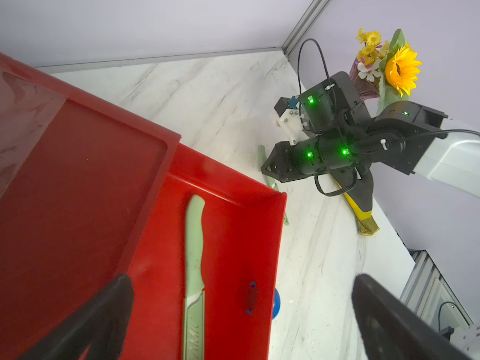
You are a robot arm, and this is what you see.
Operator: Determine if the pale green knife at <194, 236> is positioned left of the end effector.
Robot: Yes.
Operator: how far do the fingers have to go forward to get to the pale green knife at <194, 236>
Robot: About 104 mm.
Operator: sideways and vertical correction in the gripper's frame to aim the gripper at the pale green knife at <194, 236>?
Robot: Left 51 mm, then down 76 mm.
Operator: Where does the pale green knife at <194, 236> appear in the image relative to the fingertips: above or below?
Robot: Above.
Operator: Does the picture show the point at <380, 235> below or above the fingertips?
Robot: Above.
